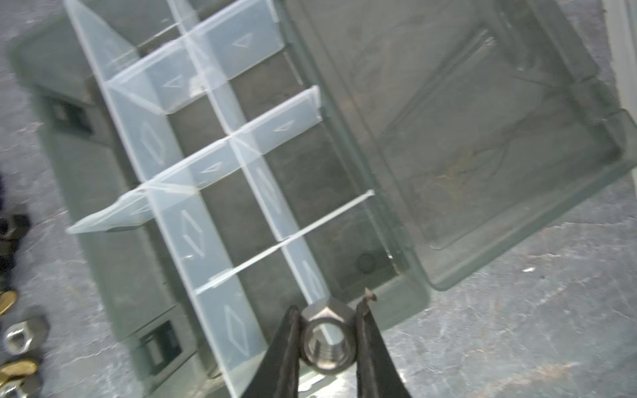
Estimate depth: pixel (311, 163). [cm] 19.5 centimetres
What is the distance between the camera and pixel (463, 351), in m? 0.182 metres
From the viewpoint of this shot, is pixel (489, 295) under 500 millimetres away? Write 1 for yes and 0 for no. 1
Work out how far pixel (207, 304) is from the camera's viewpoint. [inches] 5.7 inches
